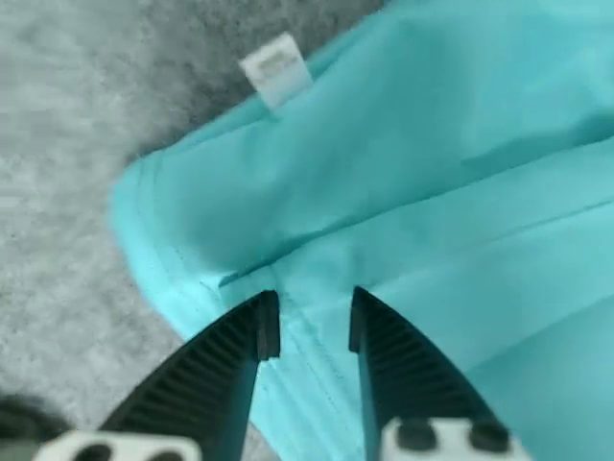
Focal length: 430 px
the white label_width	1.6 centimeters.
distance camera to the white label	12.5 centimeters.
